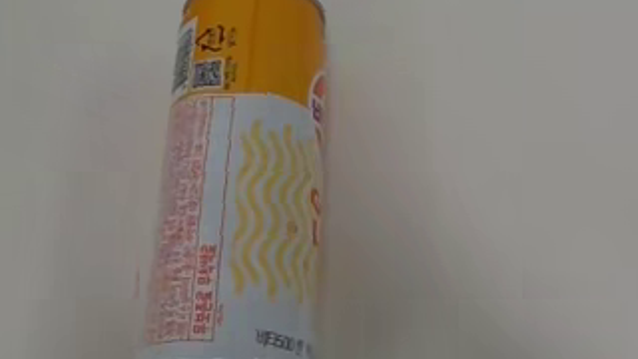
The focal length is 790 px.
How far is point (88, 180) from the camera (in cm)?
30.2
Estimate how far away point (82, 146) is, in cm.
30.9
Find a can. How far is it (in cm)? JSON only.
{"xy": [242, 192], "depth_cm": 22.9}
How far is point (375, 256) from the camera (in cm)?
26.3
